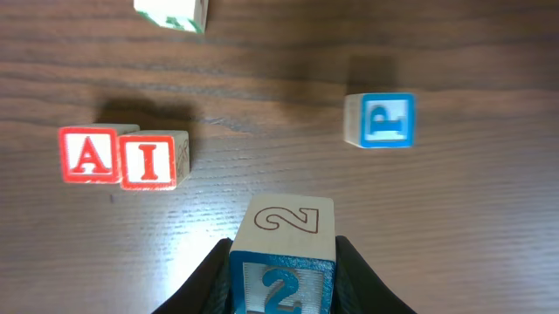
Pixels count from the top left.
### I wonder if the point at <438, 249> is further away from the camera than the point at <110, 35>. Format: JSON
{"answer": true}

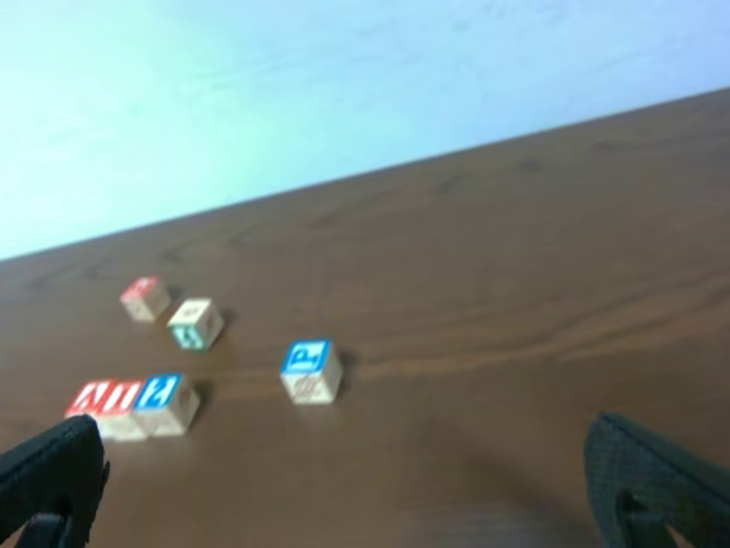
### I wonder if the point at <160, 338> is further away from the camera than the point at <671, 283>. Format: JSON
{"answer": true}

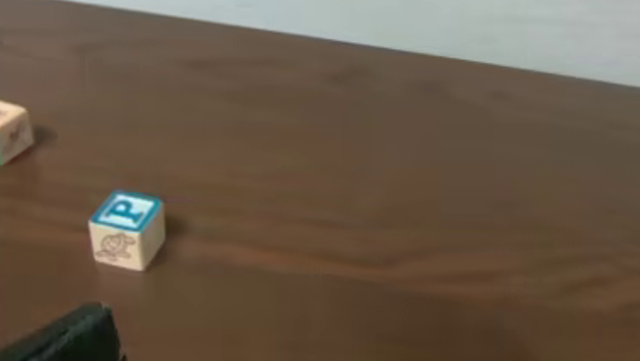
### I wonder if the point at <475, 324> is further away from the camera than the point at <165, 41>. Format: JSON
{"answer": false}

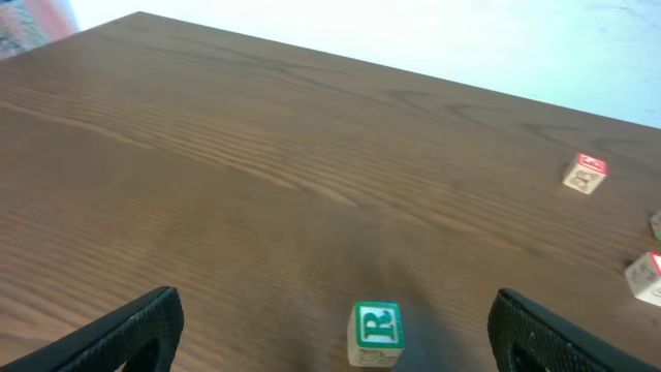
### I wonder if the point at <140, 340> is further away from the camera than the point at <139, 33>. Format: JSON
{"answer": false}

